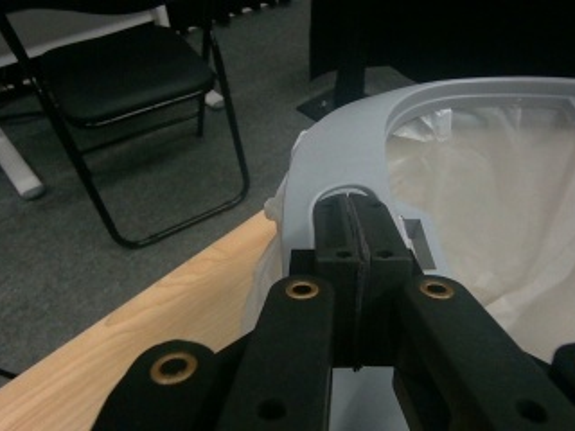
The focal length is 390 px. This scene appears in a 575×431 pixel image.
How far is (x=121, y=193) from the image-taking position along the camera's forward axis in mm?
1282

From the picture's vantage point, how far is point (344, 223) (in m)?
0.092

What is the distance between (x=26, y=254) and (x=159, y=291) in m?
0.973

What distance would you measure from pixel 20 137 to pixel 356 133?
1.689 m

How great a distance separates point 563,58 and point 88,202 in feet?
4.649

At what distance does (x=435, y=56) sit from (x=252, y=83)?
792mm

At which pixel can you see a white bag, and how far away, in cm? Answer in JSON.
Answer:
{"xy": [550, 223], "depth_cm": 22.6}

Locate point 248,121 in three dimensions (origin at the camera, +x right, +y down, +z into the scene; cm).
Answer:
(-14.7, -36.6, 152.2)

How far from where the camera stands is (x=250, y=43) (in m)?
1.936

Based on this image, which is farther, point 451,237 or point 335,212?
point 451,237

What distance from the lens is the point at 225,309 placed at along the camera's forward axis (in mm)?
370

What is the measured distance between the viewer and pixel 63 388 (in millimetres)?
326

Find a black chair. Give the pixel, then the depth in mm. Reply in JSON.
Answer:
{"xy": [123, 72], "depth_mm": 970}

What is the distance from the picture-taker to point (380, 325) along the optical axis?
3.17 inches

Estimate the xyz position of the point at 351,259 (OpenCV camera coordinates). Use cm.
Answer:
(1.3, 0.9, 7.8)

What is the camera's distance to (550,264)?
0.783ft

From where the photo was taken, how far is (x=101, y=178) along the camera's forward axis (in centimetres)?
132.3

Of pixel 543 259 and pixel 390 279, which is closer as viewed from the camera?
pixel 390 279

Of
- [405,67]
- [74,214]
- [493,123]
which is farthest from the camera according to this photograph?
[405,67]
